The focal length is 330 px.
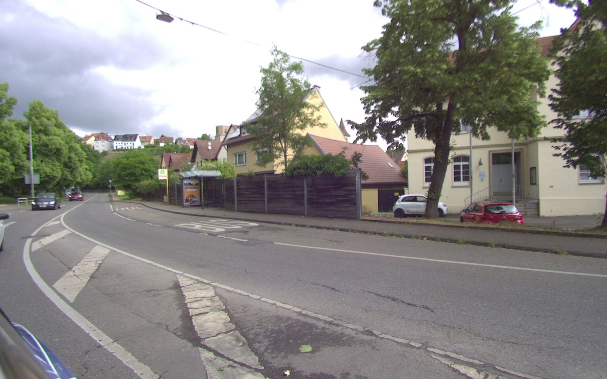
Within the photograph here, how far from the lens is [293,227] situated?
41.7 ft

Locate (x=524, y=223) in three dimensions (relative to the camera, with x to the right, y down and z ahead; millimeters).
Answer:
(7344, 1107, 10898)

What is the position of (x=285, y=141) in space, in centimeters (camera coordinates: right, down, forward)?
(-94, -244, 1715)

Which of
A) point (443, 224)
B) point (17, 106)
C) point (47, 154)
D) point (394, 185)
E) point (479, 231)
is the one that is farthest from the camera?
point (47, 154)

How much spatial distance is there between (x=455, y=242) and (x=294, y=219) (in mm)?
7554

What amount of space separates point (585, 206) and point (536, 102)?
419 inches

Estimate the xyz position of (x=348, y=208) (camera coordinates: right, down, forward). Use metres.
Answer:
(1.86, 0.78, 13.67)

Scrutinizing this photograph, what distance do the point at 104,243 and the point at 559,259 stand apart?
38.7ft

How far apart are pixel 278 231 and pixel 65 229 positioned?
9579 mm

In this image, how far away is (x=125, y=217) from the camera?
2173 cm

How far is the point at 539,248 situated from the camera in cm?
733

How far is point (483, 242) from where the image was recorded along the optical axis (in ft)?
26.7

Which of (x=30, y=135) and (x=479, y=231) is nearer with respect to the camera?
(x=479, y=231)

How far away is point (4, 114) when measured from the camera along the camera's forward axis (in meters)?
35.3

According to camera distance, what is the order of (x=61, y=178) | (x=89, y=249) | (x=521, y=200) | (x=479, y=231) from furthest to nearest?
(x=61, y=178), (x=521, y=200), (x=479, y=231), (x=89, y=249)

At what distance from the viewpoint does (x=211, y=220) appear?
16886 mm

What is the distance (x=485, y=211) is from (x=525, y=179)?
11.3 metres

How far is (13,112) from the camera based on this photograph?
35.2m

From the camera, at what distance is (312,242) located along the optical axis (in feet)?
31.3

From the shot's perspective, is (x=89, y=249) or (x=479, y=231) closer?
(x=89, y=249)

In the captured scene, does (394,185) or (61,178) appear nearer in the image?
(394,185)

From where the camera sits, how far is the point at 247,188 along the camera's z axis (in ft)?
61.5

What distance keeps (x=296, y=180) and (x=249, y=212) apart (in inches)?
169
